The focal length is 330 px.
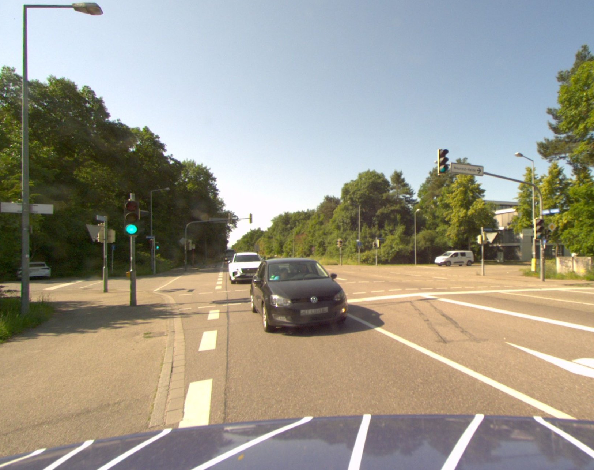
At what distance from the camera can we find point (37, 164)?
108ft

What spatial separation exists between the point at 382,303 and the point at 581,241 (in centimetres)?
1849

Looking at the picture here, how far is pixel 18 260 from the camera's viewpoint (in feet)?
34.8

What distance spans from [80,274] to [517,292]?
35.5 metres

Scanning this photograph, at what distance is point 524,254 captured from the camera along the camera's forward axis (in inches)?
2014

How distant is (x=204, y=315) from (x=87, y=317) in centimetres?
366

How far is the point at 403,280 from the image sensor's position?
715 inches

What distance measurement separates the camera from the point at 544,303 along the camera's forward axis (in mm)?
8459

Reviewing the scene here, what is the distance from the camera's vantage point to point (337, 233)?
57975 mm

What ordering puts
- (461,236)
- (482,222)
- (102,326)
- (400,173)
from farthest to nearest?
1. (400,173)
2. (461,236)
3. (482,222)
4. (102,326)

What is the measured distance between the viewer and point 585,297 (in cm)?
964

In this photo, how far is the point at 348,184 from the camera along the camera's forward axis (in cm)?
5866

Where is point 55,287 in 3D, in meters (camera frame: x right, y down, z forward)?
(-13.19, 3.02, 22.28)

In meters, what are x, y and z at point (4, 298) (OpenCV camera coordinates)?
(-7.16, 1.66, 10.25)

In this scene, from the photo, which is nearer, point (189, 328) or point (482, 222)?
point (189, 328)

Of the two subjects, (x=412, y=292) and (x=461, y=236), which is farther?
(x=461, y=236)

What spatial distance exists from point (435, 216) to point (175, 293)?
4419cm

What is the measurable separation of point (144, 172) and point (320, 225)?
33.1 meters

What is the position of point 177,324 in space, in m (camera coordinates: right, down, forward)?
(-2.86, 2.28, 9.23)

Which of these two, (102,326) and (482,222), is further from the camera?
(482,222)

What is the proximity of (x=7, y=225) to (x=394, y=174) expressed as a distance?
1975 inches

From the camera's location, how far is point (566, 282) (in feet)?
52.7

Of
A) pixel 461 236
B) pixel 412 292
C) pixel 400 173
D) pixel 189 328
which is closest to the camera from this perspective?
pixel 189 328
